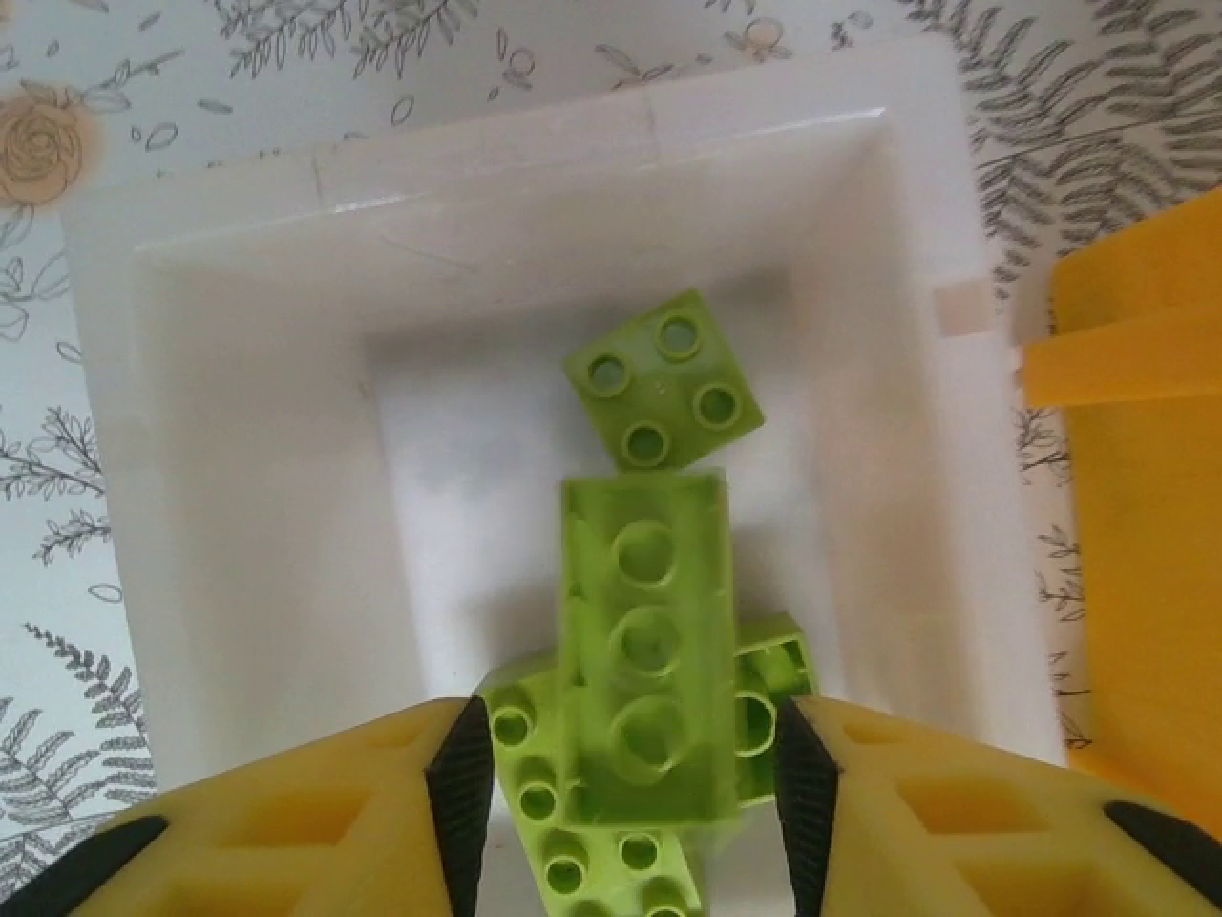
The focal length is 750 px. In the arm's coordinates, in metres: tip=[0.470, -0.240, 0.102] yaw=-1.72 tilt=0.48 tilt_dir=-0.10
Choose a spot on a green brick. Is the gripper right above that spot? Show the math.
Green brick: pixel (646, 648)
Spot straight below the gripper: (636, 660)
Offset right in the picture ~ 0.002 m
Offset up in the picture ~ 0.001 m
Picture right, in the arm's axes = (cos(yaw), sin(yaw)) = (cos(-1.72), sin(-1.72)) = (-0.149, -0.989)
Picture up, in the arm's axes = (-sin(yaw), cos(yaw)) = (0.989, -0.149)
Move = offset right * picture right + offset up * picture up = 0.002 * (-0.149, -0.989) + 0.001 * (0.989, -0.149) = (0.001, -0.002) m
Goal = tip + move = (0.470, -0.240) + (0.001, -0.002) = (0.471, -0.242) m
Distance to move = sqrt(0.001**2 + (-0.002)**2) = 0.002 m
Lined up (within 0.02 m)? 0.002 < 0.02, so yes
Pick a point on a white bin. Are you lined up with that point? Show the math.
White bin: pixel (230, 209)
Spot straight below the gripper: (636, 660)
Offset right in the picture ~ -0.053 m
Offset up in the picture ~ 0.069 m
Picture right, in the arm's axes = (cos(yaw), sin(yaw)) = (cos(-1.72), sin(-1.72)) = (-0.149, -0.989)
Picture up, in the arm's axes = (-sin(yaw), cos(yaw)) = (0.989, -0.149)
Move = offset right * picture right + offset up * picture up = -0.053 * (-0.149, -0.989) + 0.069 * (0.989, -0.149) = (0.076, 0.042) m
Goal = tip + move = (0.470, -0.240) + (0.076, 0.042) = (0.546, -0.198) m
Distance to move = sqrt(0.076**2 + 0.042**2) = 0.087 m
Lined up (within 0.02 m)? 0.087 >= 0.02, so no
